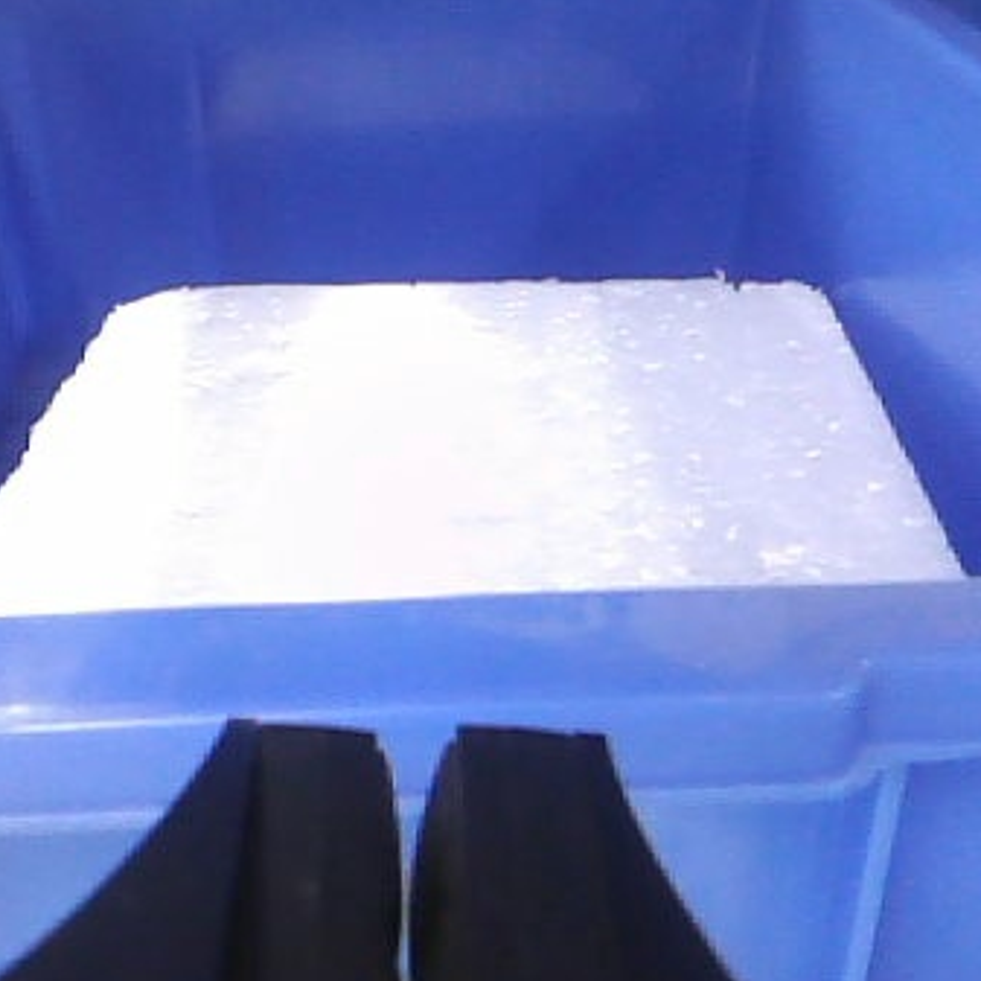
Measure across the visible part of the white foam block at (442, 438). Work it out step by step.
Physical size: about 23.8 cm
Endpoints: (27, 454), (885, 422)
Size in the image = sqrt((885 - 27)^2 + (454 - 422)^2) = 859 px
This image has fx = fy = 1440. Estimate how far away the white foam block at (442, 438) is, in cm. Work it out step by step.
Distance from the camera = focal length * physical size / size in the image = 1440 * 23.8 / 859 = 39.9 cm
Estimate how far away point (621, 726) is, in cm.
16.1
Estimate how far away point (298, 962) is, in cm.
9.0
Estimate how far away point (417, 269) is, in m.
0.625
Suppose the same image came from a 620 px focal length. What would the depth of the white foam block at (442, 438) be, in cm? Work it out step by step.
Distance from the camera = focal length * physical size / size in the image = 620 * 23.8 / 859 = 17.2 cm
